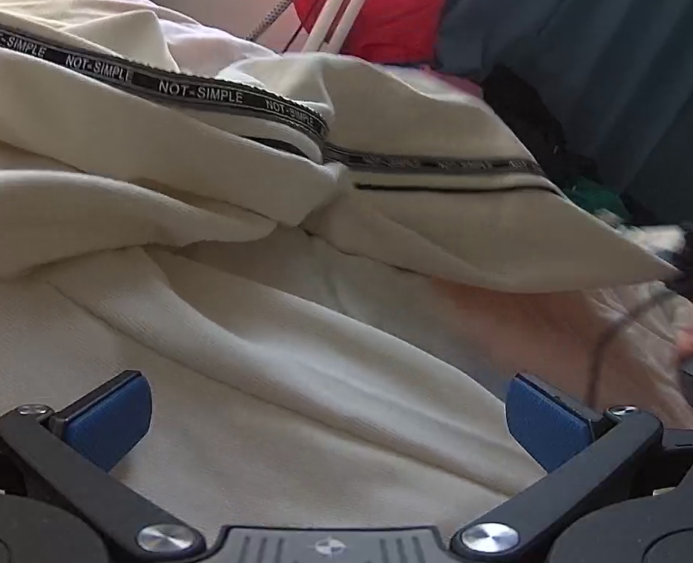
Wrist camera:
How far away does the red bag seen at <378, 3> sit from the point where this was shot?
The depth is 116.0 cm.

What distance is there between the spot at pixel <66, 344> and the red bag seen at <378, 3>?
roughly 121.1 cm

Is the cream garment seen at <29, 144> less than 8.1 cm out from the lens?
no

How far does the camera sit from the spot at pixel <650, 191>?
Around 172.7 cm.

